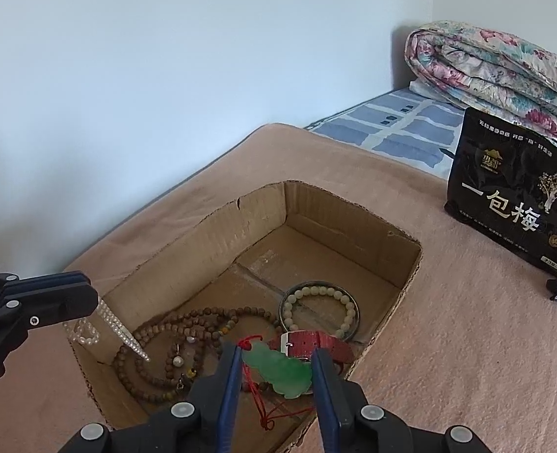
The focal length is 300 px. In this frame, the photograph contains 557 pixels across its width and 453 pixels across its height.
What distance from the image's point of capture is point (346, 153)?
47.9 centimetres

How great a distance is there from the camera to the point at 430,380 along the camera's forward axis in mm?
200

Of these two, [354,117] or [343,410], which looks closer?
[343,410]

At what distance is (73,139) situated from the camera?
11.89 inches

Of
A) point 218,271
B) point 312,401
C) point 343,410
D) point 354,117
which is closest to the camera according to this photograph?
point 343,410

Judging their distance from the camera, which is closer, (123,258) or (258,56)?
(123,258)

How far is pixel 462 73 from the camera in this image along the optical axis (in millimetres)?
740

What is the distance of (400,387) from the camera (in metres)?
0.199

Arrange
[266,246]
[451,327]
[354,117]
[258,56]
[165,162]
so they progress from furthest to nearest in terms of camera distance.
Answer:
[354,117] > [258,56] > [165,162] > [266,246] > [451,327]

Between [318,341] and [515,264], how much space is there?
0.967ft

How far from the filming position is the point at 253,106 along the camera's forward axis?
52.1 cm

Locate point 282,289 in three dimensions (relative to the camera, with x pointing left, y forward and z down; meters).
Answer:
(-0.004, 0.275, 0.058)

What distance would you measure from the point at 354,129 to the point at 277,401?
56.1 cm

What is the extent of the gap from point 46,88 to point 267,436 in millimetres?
414

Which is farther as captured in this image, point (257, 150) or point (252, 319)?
point (257, 150)

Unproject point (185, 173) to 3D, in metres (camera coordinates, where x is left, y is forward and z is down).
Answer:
(0.147, 0.462, -0.087)

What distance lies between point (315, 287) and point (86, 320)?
199 mm

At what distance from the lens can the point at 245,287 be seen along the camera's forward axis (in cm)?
28.1

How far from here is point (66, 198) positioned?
1.055ft

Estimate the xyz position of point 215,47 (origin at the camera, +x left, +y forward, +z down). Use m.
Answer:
(0.094, 0.406, -0.283)

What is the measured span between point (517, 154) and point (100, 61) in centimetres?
49.9

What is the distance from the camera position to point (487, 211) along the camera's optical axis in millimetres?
310

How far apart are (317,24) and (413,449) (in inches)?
27.58
